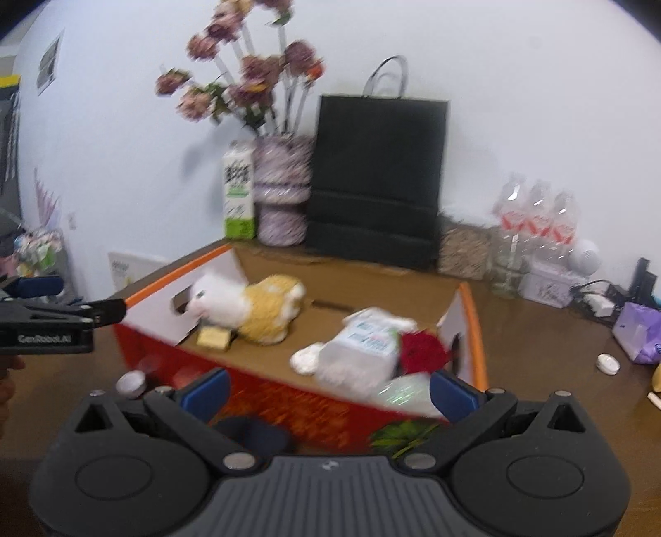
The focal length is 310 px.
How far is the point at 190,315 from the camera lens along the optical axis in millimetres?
342

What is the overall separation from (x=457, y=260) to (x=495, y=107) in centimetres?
34.6

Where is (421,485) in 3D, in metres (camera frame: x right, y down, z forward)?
(0.017, 0.035, 0.048)

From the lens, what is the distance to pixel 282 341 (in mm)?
350

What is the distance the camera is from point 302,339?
1.172 ft

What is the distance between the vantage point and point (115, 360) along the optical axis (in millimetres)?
289

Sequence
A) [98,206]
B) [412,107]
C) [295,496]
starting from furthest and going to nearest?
[98,206]
[412,107]
[295,496]

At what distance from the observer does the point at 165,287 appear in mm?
314

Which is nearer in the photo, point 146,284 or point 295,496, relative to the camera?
point 295,496

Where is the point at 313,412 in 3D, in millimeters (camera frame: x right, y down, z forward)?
(-12, 77, 197)

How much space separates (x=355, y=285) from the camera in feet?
1.316

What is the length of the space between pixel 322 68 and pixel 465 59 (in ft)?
1.088

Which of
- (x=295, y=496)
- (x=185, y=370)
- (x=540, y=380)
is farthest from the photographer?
(x=540, y=380)

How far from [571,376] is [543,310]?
0.199 metres

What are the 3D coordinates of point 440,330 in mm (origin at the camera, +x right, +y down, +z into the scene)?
(140, 42, 377)

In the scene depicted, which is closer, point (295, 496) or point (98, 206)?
point (295, 496)

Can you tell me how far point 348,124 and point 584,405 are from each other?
58.1 cm

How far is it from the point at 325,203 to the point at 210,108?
1.050ft

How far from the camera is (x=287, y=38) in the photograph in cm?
54.5

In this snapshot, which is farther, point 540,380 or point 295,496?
point 540,380

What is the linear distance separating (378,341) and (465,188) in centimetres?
47.2

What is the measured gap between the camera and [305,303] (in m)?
0.429

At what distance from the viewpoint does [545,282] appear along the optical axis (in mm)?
474
